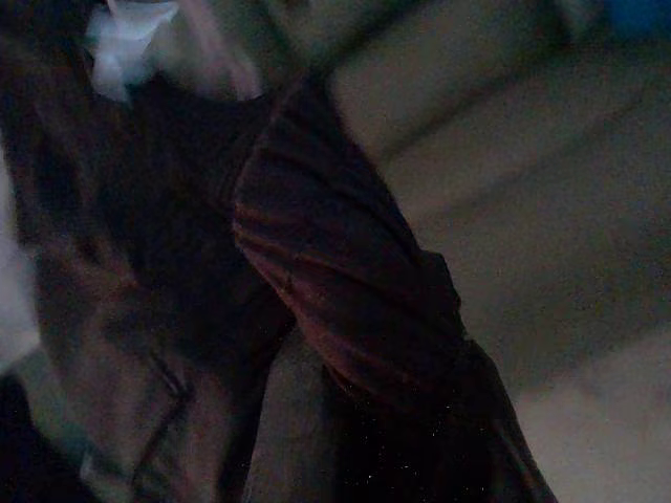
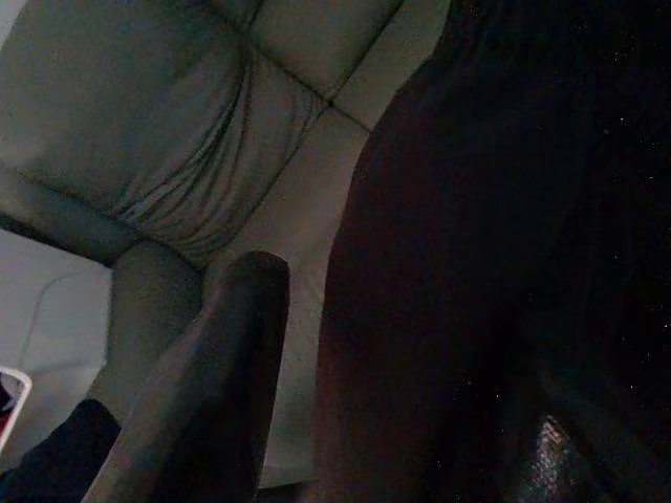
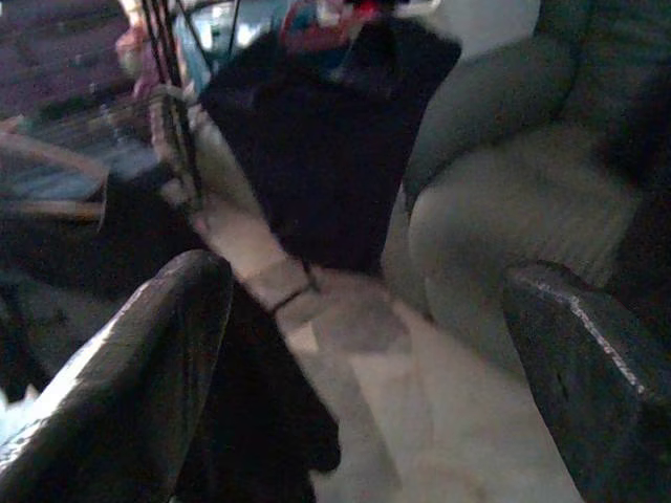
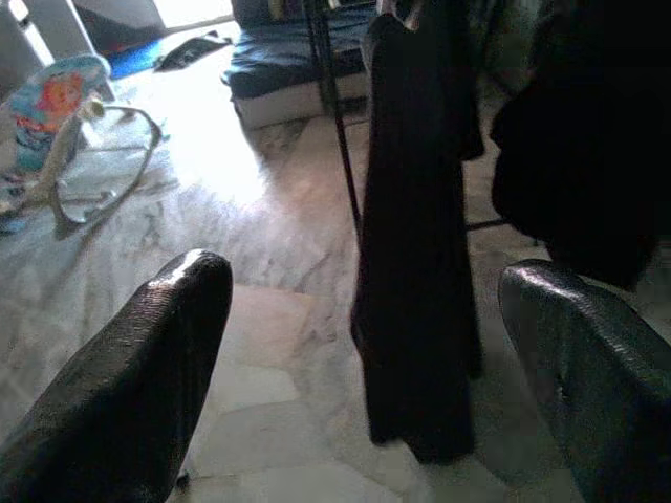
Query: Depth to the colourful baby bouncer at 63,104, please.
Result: Its depth is about 131.1 centimetres.
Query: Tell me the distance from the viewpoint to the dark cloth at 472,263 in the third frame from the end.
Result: Maybe 7.0 centimetres.
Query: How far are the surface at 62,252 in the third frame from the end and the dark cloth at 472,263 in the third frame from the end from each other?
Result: I get 97.6 centimetres.
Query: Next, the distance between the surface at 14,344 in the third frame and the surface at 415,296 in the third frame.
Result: Just about 71.0 centimetres.
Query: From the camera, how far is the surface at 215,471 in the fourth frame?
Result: That's 70.8 centimetres.
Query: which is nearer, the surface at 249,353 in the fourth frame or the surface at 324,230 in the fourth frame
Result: The surface at 249,353 in the fourth frame is closest.
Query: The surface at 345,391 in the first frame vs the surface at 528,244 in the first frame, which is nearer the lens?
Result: That's the surface at 345,391 in the first frame.
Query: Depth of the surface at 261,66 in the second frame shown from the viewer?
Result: About 85.2 centimetres.
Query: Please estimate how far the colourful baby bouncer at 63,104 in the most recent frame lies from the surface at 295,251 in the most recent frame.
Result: About 92.9 centimetres apart.
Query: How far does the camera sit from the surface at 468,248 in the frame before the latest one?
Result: Close to 64.5 centimetres.
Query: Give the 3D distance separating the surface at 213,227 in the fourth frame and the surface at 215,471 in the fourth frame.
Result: Roughly 63.0 centimetres.
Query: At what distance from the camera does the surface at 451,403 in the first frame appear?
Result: It's 6.1 centimetres away.
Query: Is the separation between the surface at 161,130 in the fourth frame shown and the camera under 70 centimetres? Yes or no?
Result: no
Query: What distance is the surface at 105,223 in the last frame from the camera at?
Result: It's roughly 122.2 centimetres from the lens.
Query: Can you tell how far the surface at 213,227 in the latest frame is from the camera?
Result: It's about 114.2 centimetres away.
